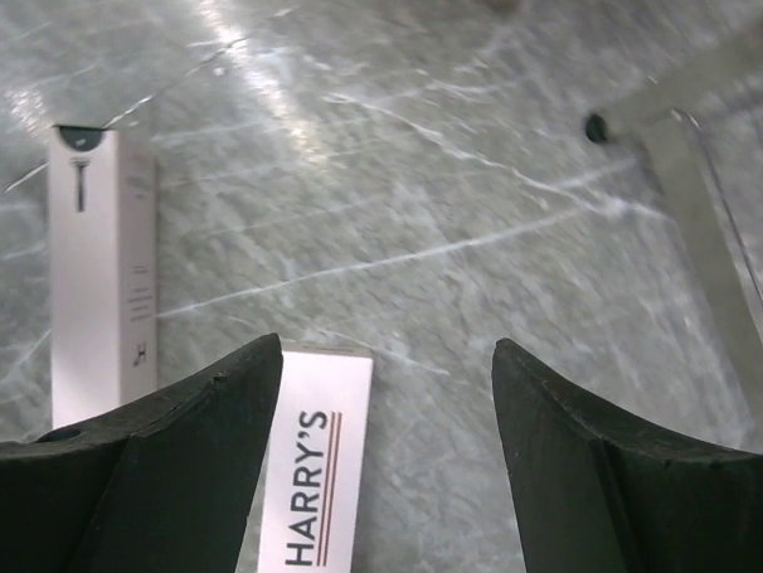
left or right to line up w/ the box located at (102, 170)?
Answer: Left
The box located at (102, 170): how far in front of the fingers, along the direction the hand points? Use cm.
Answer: 12.3 centimetres
